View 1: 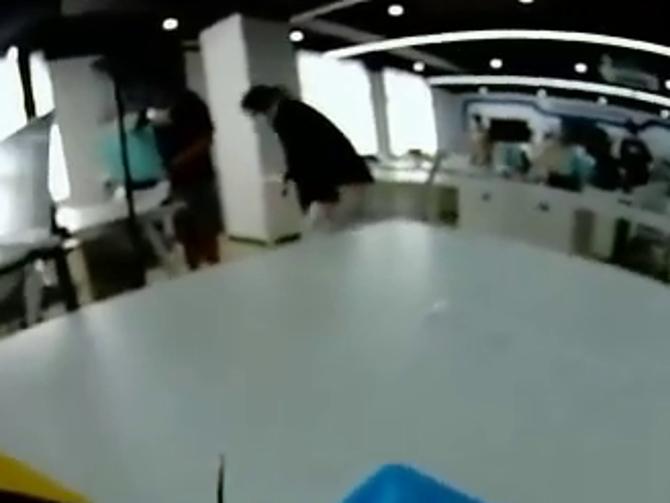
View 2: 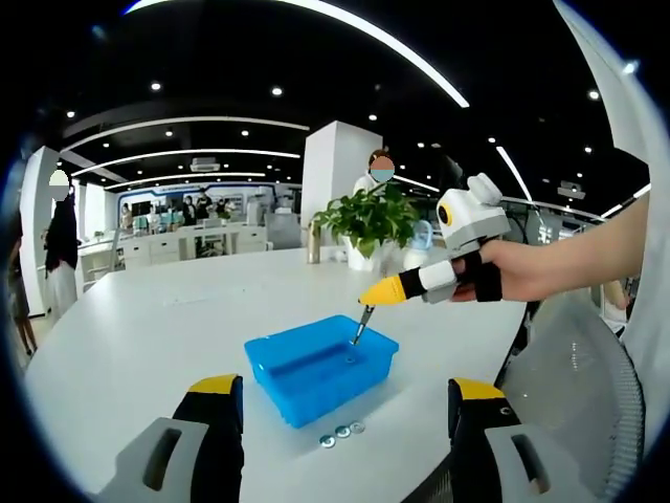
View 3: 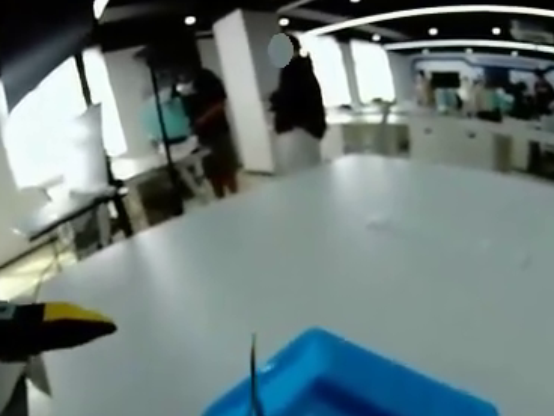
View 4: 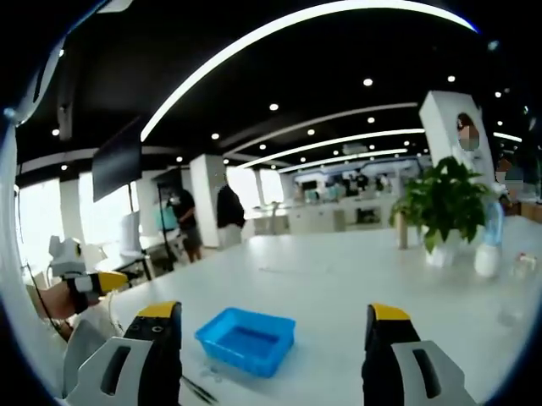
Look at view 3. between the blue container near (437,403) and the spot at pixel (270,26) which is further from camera I think the spot at pixel (270,26).
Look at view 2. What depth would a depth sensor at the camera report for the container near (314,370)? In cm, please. About 29 centimetres.
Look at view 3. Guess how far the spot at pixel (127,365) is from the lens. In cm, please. Roughly 30 centimetres from the viewpoint.
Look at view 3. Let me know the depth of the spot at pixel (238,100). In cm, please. It's about 392 centimetres away.
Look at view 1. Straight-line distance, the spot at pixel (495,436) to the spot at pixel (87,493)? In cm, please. Roughly 32 centimetres.
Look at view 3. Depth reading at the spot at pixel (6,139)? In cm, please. It's roughly 279 centimetres from the lens.
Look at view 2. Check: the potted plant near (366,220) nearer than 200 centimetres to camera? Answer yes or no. Yes
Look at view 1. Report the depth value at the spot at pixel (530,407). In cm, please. 35 centimetres, roughly.
